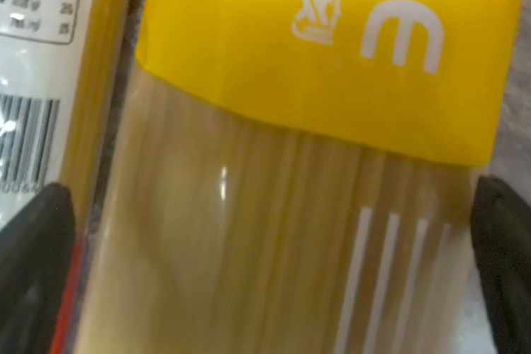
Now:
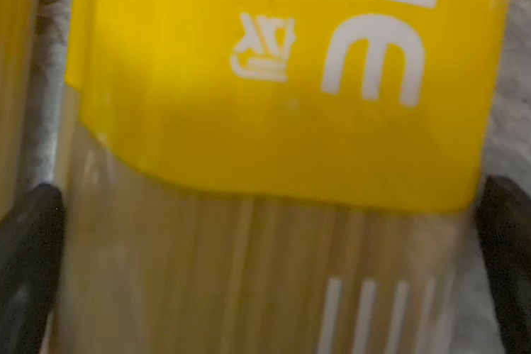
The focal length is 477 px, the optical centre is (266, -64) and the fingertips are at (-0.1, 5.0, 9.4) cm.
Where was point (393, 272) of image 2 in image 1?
[413, 210]
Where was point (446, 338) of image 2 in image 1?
[461, 278]
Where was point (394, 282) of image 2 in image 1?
[415, 219]
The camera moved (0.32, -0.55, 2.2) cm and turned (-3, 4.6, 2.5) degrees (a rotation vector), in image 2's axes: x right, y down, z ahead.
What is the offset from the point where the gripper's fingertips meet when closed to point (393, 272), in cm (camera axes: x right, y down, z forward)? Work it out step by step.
In image 1: (413, 210)
Lens distortion: small
With the camera's turn undone = (413, 210) rotated by (3, -4.6, -2.5) degrees = (379, 167)
Parallax in y = 167 - 272 = -105 px
Pixels from centre = 167 - (-64) = 231 px
Depth = (focal length * move down - pixels from centre * move ahead) / parallax = (477 * (-0.55) - 231 * 2.2) / (-105) = (-262.35 - 508.2) / (-105) = -770.55 / (-105) = 7.3 cm
Right of the camera: about 2.0 cm
Down from the camera: about 4.9 cm
Offset = (right, down, depth) - fingertips = (2.0, 4.9, 7.3) - (-0.1, 5.0, 9.4) = (2.1, -0.1, -2.1) cm
Between the fingers? maybe
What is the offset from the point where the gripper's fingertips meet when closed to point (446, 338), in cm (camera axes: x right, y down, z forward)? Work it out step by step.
In image 1: (461, 278)
Lens distortion: small
With the camera's turn undone = (461, 278) rotated by (3, -4.6, -2.5) degrees = (425, 225)
Parallax in y = 225 - 338 = -113 px
Pixels from centre = 225 - (-64) = 289 px
Depth = (focal length * move down - pixels from centre * move ahead) / parallax = (477 * (-0.55) - 289 * 2.2) / (-113) = (-262.35 - 635.8) / (-113) = -898.15 / (-113) = 7.9 cm
Right of the camera: about 3.0 cm
Down from the camera: about 6.3 cm
Offset = (right, down, depth) - fingertips = (3.0, 6.3, 7.9) - (-0.1, 5.0, 9.4) = (3.1, 1.3, -1.5) cm
Between the fingers? maybe
